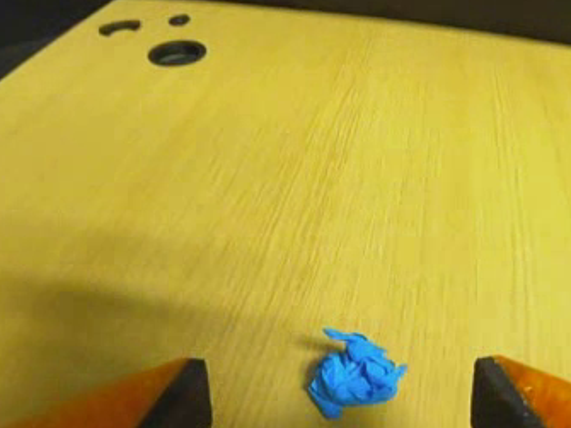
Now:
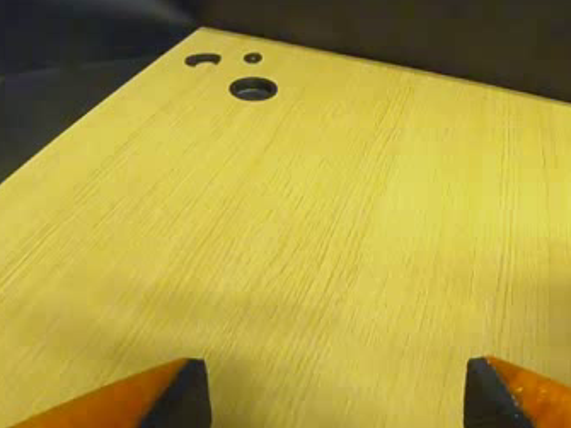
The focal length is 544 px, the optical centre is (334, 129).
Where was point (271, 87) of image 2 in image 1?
[200, 50]
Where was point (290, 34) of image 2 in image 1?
out of view
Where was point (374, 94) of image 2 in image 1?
[327, 50]
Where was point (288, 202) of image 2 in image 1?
[220, 186]
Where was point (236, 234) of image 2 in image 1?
[148, 235]
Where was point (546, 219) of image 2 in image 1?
[564, 183]
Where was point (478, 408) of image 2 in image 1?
on the gripper
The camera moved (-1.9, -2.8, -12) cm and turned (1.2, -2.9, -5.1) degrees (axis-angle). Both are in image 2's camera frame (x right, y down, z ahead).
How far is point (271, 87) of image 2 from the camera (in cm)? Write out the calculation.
Match in image 1: (200, 50)
Lens distortion: too large to triangulate
Depth by eye ≈ 62.4 cm
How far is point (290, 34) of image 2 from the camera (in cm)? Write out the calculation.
Match in image 1: out of view, so can't triangulate
Depth by eye ≈ 67.8 cm
